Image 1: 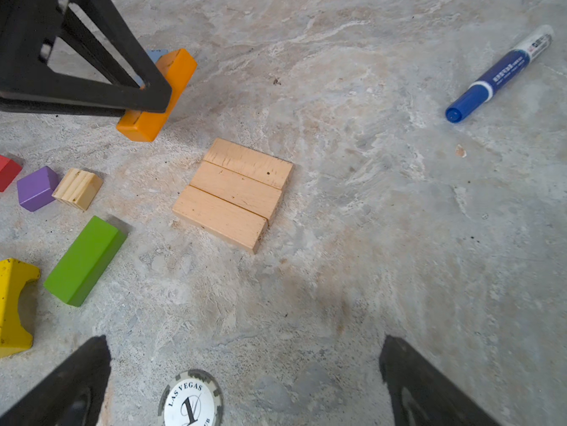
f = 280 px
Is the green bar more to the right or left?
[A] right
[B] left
B
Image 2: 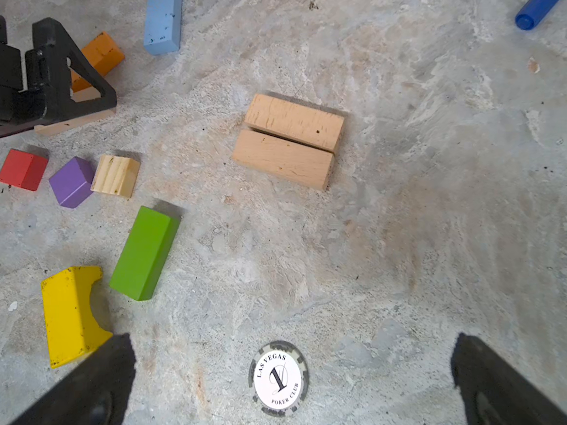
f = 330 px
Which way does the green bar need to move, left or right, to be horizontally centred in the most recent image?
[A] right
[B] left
A
